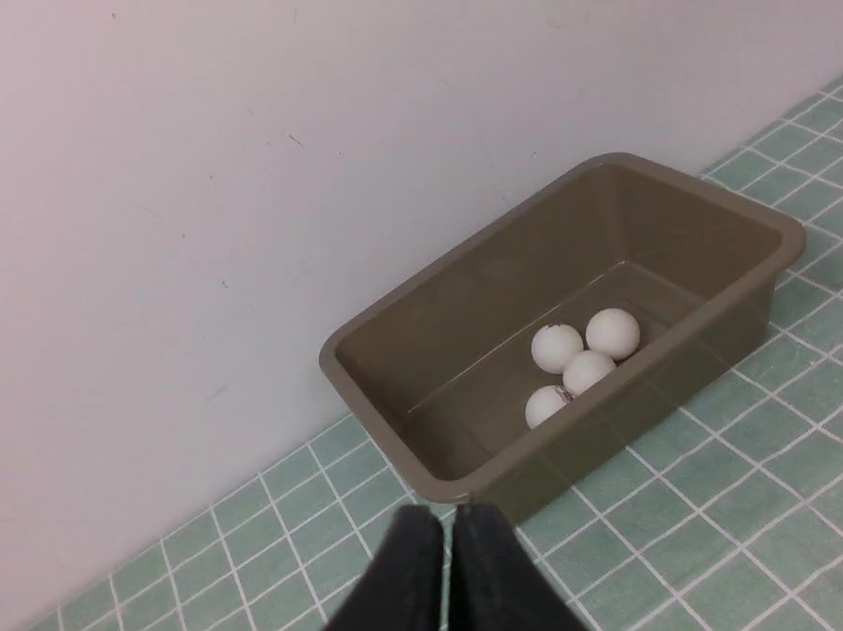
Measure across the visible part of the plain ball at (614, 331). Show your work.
Physical size: about 3.5 cm
Edges: (605, 353), (623, 311)
Size in the image = sqrt((623 - 605)^2 + (353 - 311)^2) = 46 px
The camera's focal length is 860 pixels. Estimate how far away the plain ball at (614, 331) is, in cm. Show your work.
Distance from the camera = focal length * physical size / size in the image = 860 * 3.5 / 46 = 65.4 cm
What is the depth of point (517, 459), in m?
0.509
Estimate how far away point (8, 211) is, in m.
0.534
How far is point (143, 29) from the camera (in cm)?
51.8
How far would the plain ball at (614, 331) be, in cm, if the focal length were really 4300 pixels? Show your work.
Distance from the camera = focal length * physical size / size in the image = 4300 * 3.5 / 46 = 327.2 cm
